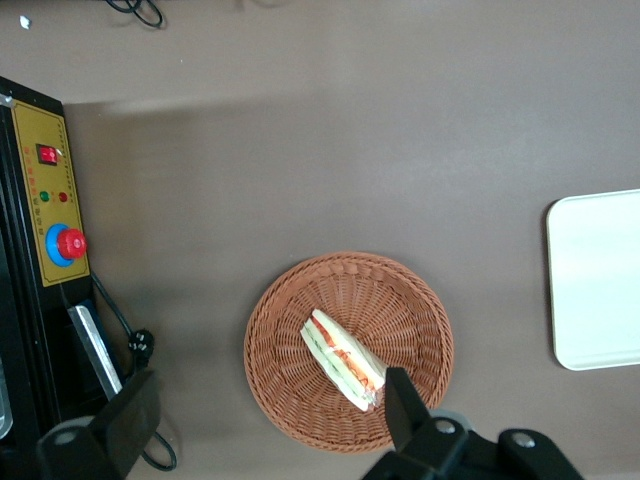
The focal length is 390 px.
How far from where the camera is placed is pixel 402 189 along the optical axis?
1.884 feet

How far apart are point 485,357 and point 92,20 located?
76.4 centimetres

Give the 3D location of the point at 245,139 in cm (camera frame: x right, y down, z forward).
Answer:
(-11.4, -15.5, 57.0)

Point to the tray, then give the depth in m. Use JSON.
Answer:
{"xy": [594, 280], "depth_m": 0.581}

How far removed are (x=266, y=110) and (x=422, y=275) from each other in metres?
0.34

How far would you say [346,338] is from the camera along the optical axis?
0.52 meters

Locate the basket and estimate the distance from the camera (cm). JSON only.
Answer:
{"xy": [290, 330], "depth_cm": 58.5}

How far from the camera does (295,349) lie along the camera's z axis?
1.932ft

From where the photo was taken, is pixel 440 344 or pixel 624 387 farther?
pixel 624 387

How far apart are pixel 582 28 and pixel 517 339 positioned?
462 mm

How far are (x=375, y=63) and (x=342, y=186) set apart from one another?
0.18 metres

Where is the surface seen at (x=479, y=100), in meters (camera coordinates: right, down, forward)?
(0.228, -0.211, 0.562)

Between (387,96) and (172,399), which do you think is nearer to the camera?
(387,96)

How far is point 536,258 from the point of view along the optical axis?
0.58m

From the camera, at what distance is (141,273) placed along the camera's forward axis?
0.59 meters

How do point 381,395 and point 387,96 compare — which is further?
point 387,96

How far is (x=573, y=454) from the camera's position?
60.3 cm

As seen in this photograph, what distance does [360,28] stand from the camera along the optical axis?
1.822 feet

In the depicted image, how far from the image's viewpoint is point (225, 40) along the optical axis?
55.7 cm
